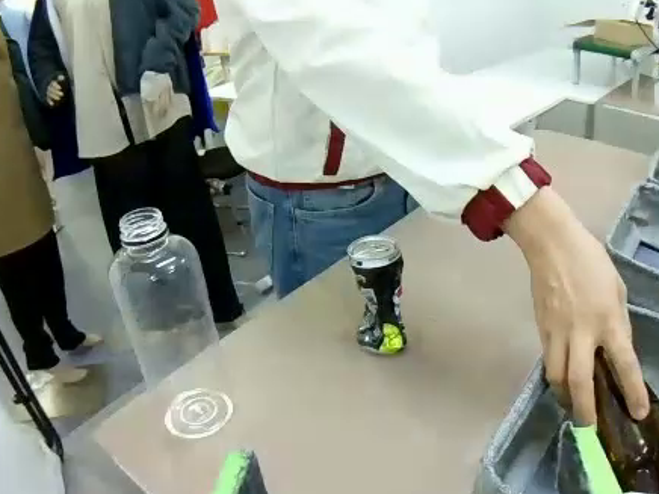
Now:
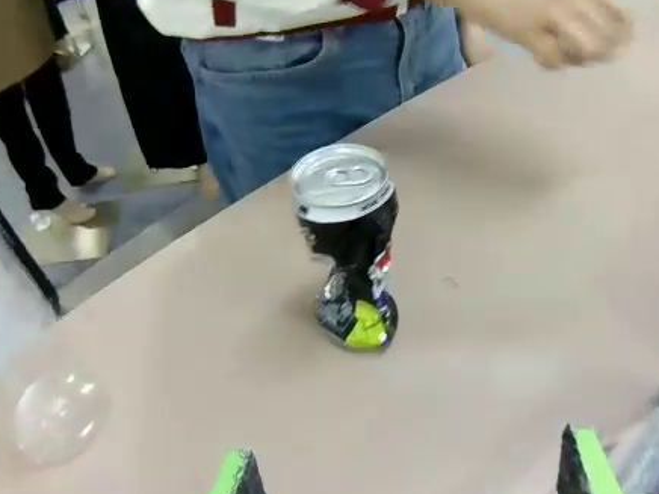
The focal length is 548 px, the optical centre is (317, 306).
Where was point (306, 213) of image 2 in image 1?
[360, 265]
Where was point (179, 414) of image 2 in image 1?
[284, 400]
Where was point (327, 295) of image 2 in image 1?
[363, 326]
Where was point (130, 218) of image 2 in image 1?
[121, 376]
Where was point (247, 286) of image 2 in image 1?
[308, 334]
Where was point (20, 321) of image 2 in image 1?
[36, 458]
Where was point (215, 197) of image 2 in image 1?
hidden
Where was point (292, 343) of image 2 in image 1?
[345, 357]
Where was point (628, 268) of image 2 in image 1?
hidden
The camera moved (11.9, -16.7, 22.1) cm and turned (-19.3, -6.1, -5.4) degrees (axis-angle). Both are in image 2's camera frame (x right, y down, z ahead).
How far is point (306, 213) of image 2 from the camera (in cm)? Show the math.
Same point in image 1: (360, 265)
Lens distortion: small
Corrected for the turn = (360, 265) rotated by (19.3, 6.1, 5.4) degrees = (440, 73)
Disparity in y = 73 − 213 = -140 px
Pixels from centre = 73 − 306 = -233 px
Depth = (focal length × move down − pixels from centre × move ahead) / disparity = (548 × (-16.7) − (-233) × 22.1) / (-140) = (-9151.6 − (-5149.3)) / (-140) = -4002.3 / (-140) = 28.6 cm
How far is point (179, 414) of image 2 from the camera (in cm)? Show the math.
Same point in image 1: (284, 400)
Lens distortion: small
Corrected for the turn = (284, 400) rotated by (19.3, 6.1, 5.4) degrees = (343, 213)
Disparity in y = 213 − 414 = -201 px
Pixels from centre = 213 − 306 = -93 px
Depth = (focal length × move down − pixels from centre × move ahead) / disparity = (548 × (-16.7) − (-93) × 22.1) / (-201) = (-9151.6 − (-2055.3)) / (-201) = -7096.3 / (-201) = 35.3 cm
